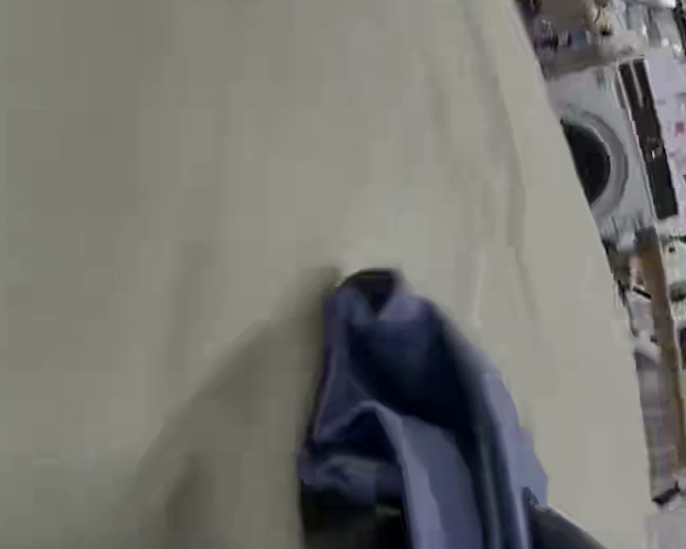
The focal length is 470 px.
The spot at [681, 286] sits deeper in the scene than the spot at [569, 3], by 11.6 ft.
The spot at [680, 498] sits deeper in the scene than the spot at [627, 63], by 6.6 ft.
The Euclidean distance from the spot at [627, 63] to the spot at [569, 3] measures 0.9 ft.
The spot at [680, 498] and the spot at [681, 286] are 9.1 ft apart.
